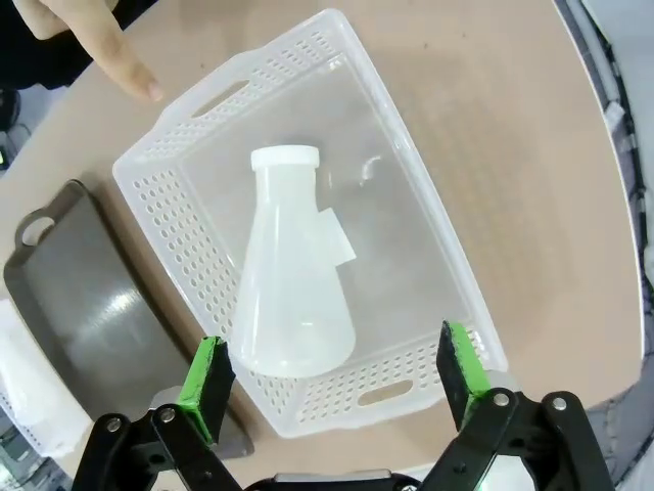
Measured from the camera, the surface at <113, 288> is 38.8 cm away.
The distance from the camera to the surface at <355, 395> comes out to 33.8 cm.
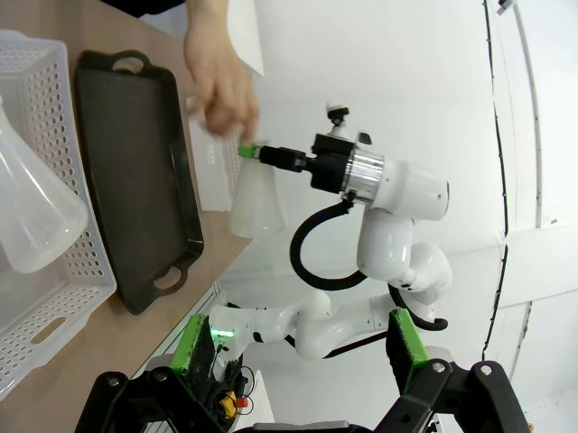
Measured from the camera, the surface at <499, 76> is 133.7 cm away.
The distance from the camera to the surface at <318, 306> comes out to 96.9 cm.
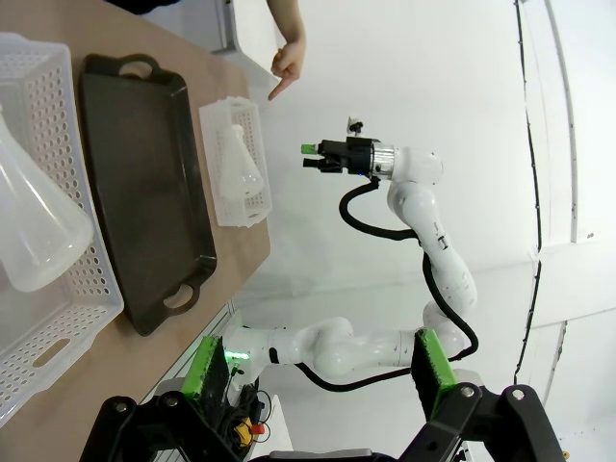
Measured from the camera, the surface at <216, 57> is 82.6 cm away.
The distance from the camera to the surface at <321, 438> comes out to 197.7 cm.
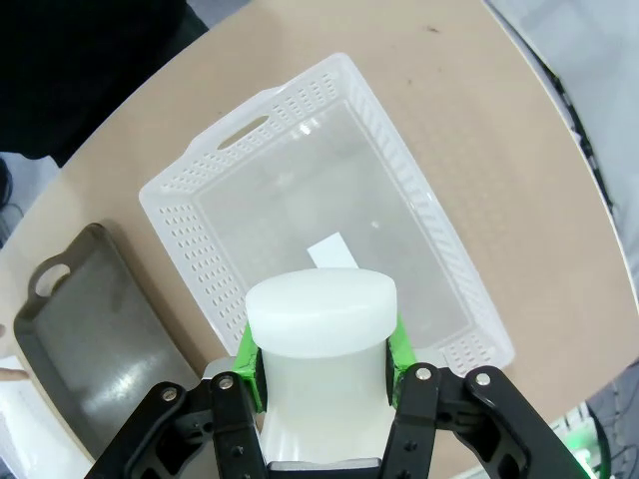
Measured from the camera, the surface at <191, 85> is 34.6 cm away.
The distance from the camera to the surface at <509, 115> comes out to 30.7 cm.
